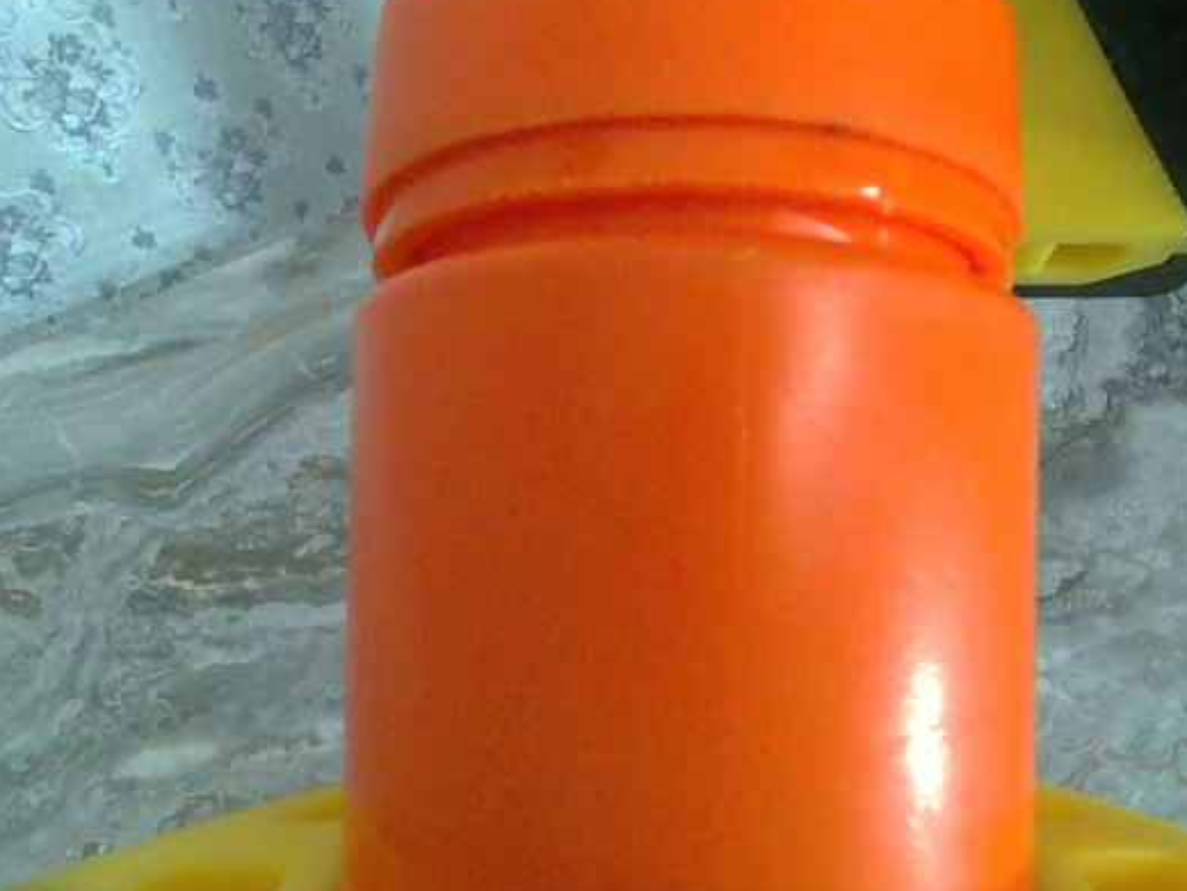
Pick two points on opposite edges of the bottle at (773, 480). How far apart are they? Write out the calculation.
True span ≈ 4.8 cm
Edge pixels: (355, 476), (1035, 484)
Span in the image = √((1035 - 355)² + (484 - 476)²) = 680 px
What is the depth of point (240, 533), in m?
0.37
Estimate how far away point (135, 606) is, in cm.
34.8
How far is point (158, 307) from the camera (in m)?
0.47
